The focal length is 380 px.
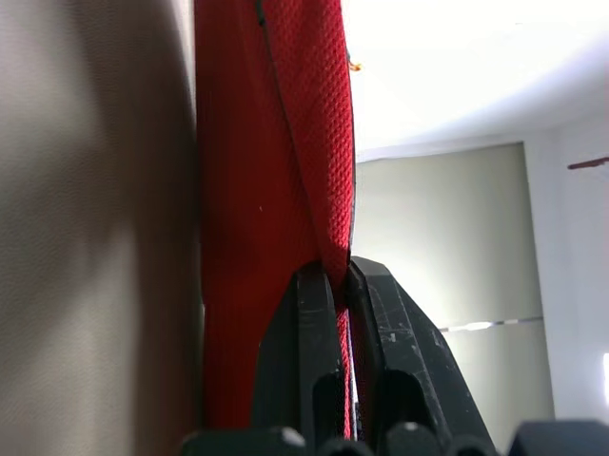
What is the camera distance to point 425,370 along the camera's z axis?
62mm

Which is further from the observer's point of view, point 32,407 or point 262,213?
point 262,213

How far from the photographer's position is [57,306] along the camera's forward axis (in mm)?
81

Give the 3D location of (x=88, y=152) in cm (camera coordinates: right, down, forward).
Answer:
(-5.6, -2.0, 9.5)

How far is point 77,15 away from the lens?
0.096m

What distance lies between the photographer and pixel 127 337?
0.107m

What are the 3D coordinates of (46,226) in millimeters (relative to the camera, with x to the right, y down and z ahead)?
(-56, -1, 80)

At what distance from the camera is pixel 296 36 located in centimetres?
7.2

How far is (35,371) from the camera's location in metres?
0.075

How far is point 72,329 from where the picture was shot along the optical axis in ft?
0.281

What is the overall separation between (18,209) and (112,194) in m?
0.032

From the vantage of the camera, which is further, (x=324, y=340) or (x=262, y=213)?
(x=262, y=213)

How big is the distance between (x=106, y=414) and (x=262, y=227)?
6.4 centimetres

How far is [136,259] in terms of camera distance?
115 millimetres

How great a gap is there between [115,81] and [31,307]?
0.070 m

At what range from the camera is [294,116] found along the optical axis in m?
0.077

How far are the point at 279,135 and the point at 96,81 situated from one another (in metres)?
0.058

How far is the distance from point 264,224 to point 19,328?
2.27 inches

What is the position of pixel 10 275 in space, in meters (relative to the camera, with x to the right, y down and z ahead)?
(-0.056, 0.009, 0.071)

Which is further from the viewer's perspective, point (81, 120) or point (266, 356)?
point (81, 120)
